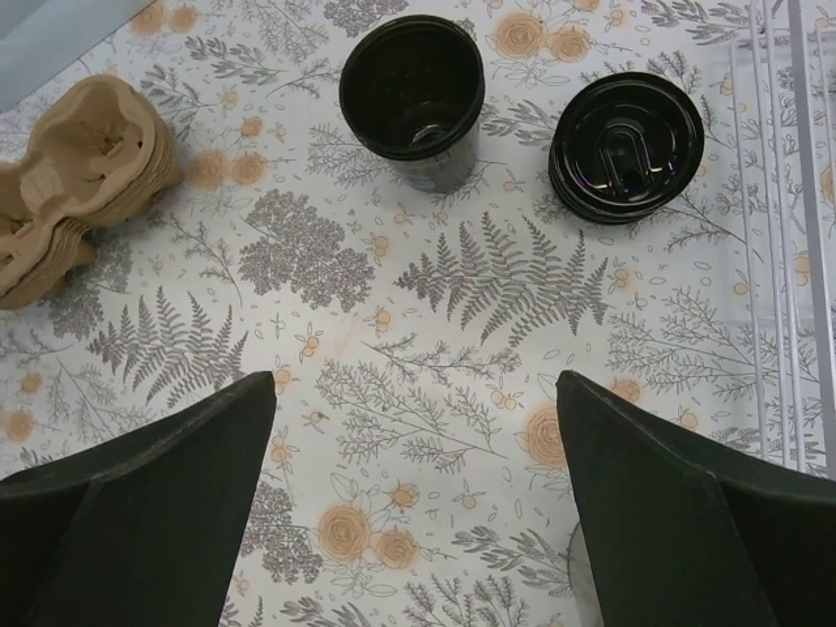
### Which is horizontally closer to the image's left edge, the black cup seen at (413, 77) or the brown pulp cup carrier?
A. the black cup B. the brown pulp cup carrier
B.

### Is the brown pulp cup carrier the wrong answer to 'which is more to the right in this image, the brown pulp cup carrier or the black cup?'
A. yes B. no
A.

